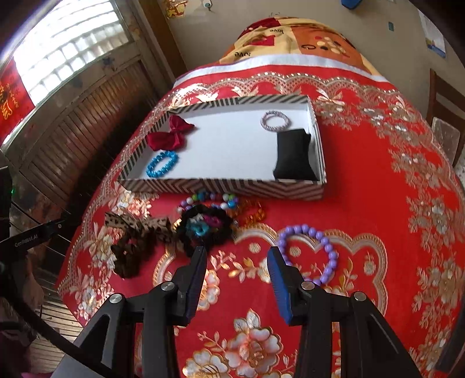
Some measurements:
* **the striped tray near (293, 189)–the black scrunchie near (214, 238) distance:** 10.6 centimetres
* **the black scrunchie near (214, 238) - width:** 6.3 centimetres
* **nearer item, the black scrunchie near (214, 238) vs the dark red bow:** The black scrunchie
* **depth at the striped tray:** 19.4 centimetres
